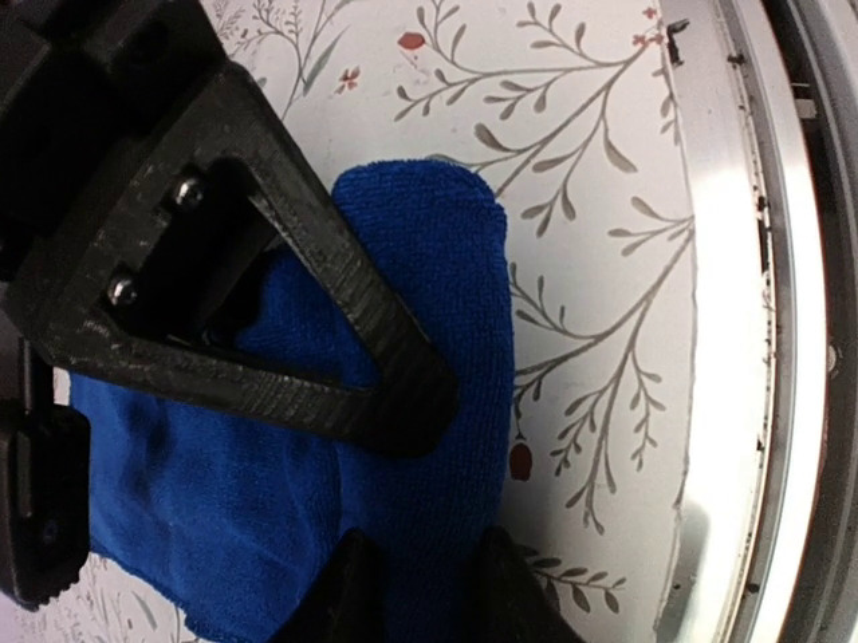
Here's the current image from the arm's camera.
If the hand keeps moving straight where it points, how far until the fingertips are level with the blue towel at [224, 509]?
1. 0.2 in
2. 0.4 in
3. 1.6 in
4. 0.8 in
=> 4
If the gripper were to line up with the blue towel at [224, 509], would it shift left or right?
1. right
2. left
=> 2
